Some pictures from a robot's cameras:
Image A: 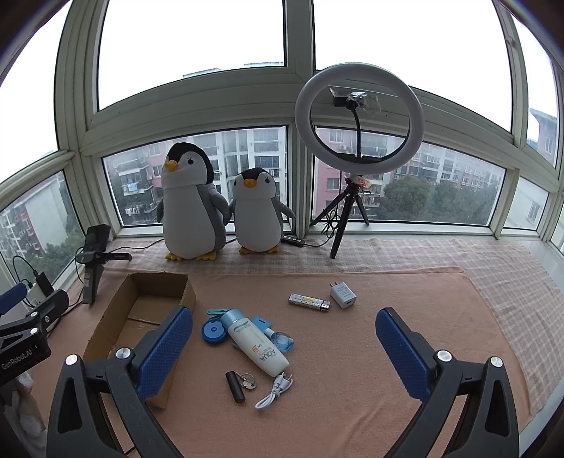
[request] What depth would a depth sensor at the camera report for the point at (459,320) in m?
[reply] 0.345 meters
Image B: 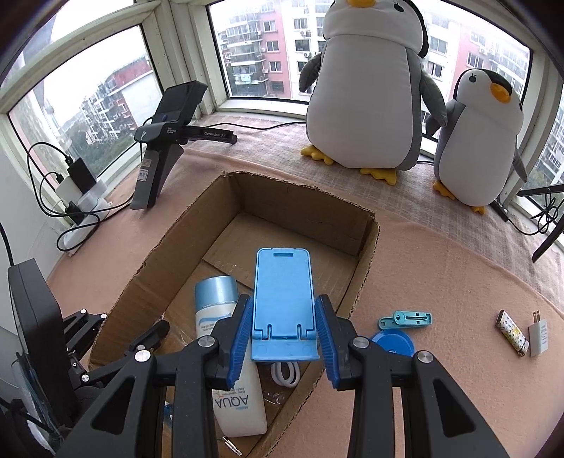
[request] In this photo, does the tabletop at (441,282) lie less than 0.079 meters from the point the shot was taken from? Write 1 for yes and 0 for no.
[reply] 0
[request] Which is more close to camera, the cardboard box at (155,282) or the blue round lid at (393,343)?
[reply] the blue round lid
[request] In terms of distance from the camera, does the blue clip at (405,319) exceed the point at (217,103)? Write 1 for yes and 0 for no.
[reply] 0
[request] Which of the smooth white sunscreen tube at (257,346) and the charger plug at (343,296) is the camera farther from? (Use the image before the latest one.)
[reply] the charger plug
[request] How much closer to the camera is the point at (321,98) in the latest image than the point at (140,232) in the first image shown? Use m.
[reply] 0.408 meters
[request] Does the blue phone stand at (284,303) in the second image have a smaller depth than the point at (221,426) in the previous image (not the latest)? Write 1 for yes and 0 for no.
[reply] 1
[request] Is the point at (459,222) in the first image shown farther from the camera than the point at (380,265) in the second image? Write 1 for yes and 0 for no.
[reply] 1
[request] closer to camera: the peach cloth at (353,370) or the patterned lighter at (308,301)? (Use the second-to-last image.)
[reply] the peach cloth
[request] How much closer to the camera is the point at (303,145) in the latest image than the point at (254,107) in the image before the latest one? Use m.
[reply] 0.077 meters
